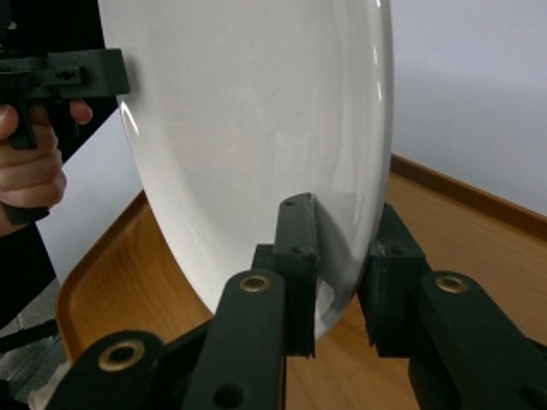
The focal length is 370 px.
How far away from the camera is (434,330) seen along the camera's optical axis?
61 mm

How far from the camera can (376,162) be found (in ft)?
0.236

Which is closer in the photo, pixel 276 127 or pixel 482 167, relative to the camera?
pixel 276 127

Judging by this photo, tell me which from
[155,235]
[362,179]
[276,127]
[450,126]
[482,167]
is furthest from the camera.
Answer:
[155,235]

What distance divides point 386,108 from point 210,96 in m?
0.128

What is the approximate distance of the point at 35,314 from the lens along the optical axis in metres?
1.732

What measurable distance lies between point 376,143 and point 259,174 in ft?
0.304

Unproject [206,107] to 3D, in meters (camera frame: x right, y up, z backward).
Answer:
(-0.032, 0.048, -0.184)

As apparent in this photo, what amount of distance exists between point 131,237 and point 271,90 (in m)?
0.274

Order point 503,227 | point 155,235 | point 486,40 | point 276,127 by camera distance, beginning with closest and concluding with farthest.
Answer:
point 276,127 → point 503,227 → point 486,40 → point 155,235

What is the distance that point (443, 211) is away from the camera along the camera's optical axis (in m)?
0.213

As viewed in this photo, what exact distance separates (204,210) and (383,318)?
0.137 m

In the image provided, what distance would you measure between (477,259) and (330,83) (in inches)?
5.76

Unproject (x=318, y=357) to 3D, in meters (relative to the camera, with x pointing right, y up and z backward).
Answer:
(0.026, -0.086, -0.209)

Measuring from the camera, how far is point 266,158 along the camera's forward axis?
0.152 meters

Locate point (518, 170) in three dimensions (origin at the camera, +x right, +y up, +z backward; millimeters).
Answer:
(142, 20, -205)

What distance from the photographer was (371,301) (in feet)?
0.256

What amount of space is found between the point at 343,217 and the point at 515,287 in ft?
0.455

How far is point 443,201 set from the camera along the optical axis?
21.6 centimetres

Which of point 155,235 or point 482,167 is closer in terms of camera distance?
point 482,167

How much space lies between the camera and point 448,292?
67 millimetres

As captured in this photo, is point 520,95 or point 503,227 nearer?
point 503,227

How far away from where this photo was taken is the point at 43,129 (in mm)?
256
